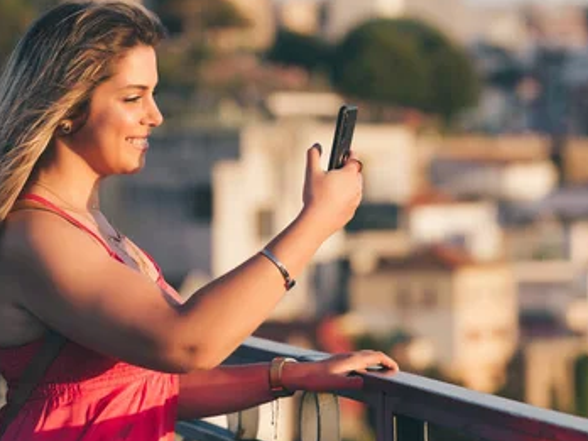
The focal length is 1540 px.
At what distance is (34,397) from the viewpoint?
2266 mm

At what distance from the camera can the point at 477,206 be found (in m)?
58.9

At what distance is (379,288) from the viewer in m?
47.3

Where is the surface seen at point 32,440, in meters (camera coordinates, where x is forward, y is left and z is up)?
(2.25, 0.38, -0.32)

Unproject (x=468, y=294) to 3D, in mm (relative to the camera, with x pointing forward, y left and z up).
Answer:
(48544, -5493, -2335)

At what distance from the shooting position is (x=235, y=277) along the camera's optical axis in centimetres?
208

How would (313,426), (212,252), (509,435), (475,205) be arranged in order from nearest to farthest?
(509,435)
(313,426)
(212,252)
(475,205)

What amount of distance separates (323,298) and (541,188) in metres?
23.3

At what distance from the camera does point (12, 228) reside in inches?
87.4

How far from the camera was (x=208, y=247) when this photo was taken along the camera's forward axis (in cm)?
4924

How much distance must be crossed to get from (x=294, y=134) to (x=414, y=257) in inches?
233

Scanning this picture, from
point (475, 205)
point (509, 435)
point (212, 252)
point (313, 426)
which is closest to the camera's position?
point (509, 435)

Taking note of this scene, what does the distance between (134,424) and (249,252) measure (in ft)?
160

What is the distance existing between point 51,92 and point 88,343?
40 cm

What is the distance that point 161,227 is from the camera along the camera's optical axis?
50.7 m

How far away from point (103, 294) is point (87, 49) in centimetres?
40

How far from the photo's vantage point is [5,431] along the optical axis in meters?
2.29

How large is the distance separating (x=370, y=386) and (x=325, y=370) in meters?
0.08

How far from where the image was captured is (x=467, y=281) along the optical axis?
48.3 m

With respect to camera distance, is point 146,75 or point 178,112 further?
point 178,112

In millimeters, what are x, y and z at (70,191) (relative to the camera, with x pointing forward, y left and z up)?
(2343, 343, 44)

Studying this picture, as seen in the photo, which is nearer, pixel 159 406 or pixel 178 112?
pixel 159 406

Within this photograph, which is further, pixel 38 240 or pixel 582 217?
pixel 582 217
